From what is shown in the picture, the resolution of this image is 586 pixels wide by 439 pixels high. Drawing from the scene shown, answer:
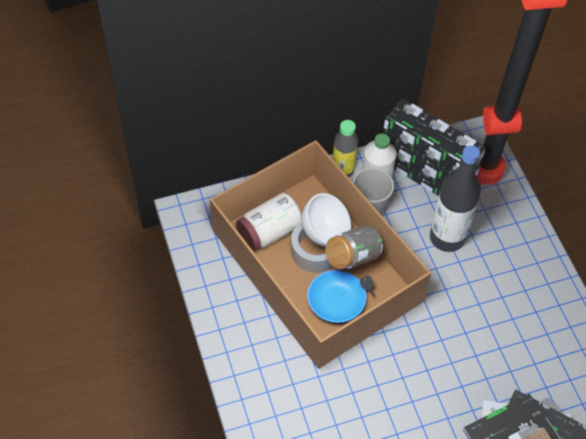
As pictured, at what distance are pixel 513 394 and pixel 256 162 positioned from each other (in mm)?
1142

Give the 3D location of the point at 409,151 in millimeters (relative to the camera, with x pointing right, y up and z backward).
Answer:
(243, 143, -2142)

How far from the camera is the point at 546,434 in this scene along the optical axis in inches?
71.62

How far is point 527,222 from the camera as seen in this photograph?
2161 millimetres

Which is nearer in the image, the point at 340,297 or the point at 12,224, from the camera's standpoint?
the point at 340,297

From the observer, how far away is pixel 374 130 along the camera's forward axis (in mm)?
2854

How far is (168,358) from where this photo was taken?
2.686m

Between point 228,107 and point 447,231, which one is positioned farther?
point 228,107

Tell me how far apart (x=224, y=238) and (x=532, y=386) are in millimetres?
674

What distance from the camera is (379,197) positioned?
216.6 centimetres

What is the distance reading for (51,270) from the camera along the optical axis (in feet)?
9.249

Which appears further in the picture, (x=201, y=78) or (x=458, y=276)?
(x=201, y=78)

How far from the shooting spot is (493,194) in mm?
2197

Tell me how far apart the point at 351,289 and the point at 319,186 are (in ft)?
0.856

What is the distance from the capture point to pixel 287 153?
2810 mm

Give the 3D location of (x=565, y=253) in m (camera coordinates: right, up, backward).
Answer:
(0.565, -0.071, -2.122)

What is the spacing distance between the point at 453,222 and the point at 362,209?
0.609ft
